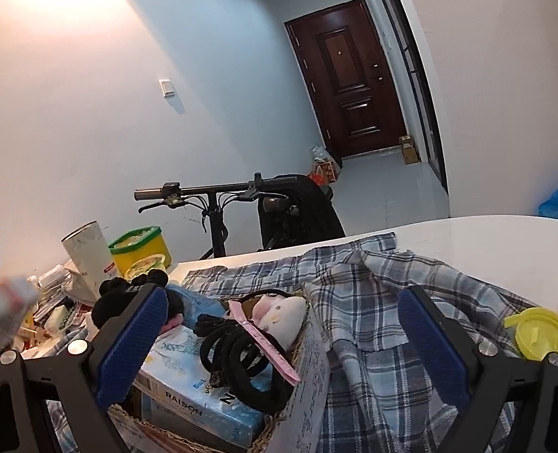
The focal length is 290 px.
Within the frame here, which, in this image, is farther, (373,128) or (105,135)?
(373,128)

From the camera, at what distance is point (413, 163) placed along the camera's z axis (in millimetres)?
3006

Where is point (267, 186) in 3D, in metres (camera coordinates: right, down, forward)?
(-0.033, -0.111, 0.802)

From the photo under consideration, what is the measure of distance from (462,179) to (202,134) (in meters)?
1.429

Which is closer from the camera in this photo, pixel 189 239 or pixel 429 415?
pixel 429 415

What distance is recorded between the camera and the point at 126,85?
102.2 centimetres

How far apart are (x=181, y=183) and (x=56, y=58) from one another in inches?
32.84

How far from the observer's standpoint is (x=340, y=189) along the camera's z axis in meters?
3.044

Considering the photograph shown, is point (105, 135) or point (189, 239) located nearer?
point (105, 135)

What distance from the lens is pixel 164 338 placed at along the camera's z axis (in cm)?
16.7

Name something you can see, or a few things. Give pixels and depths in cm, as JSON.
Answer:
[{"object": "green-lidded tub", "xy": [141, 250], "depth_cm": 53.3}, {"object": "bicycle", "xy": [217, 226], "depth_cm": 83.5}, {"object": "black plush", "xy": [118, 294], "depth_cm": 18.5}, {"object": "white cup", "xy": [87, 253], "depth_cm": 42.2}, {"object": "pink-white plush", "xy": [281, 308], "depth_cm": 18.1}, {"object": "blue tissue pack", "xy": [198, 383], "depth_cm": 13.3}]

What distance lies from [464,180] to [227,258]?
1.301 metres

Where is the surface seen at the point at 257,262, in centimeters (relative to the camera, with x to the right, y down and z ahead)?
(-3.6, 6.2, 49.3)

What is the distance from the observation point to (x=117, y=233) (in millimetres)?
952

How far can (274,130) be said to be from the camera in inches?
96.21

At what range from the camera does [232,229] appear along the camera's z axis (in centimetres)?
162.6

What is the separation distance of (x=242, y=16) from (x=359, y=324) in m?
2.794

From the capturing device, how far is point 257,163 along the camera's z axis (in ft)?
6.766
